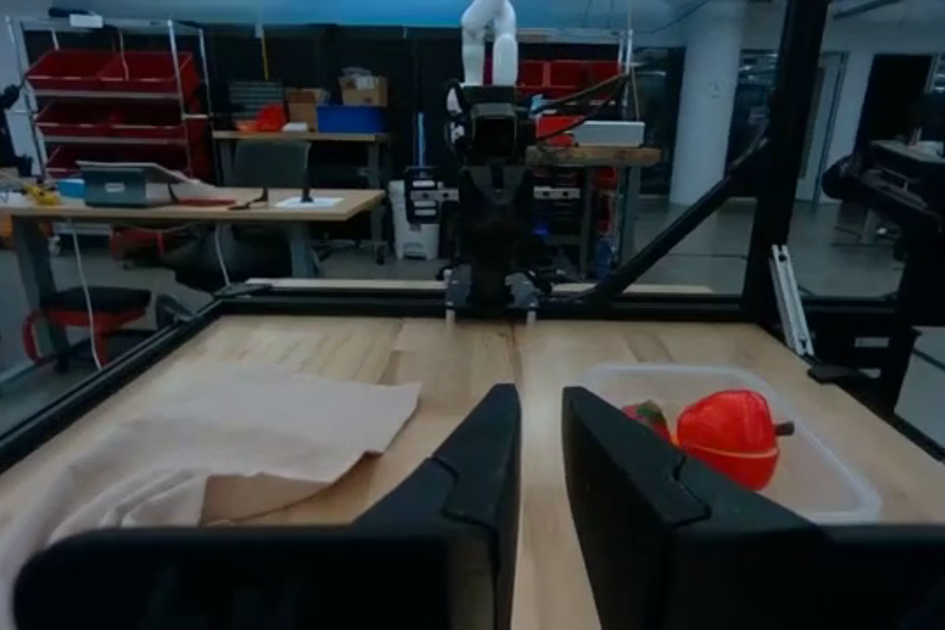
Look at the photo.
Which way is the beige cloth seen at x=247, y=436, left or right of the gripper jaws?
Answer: left
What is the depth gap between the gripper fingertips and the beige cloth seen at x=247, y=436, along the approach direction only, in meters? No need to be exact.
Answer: 0.29m
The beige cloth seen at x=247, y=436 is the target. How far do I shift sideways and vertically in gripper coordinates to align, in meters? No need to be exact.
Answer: 0.20m to the left / 0.18m down
